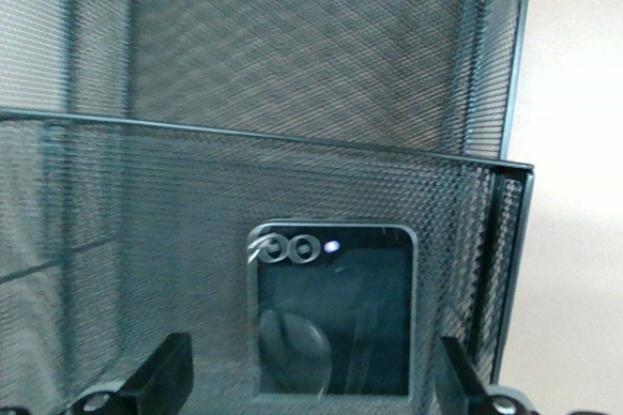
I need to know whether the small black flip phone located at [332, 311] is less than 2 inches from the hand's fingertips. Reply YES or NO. YES
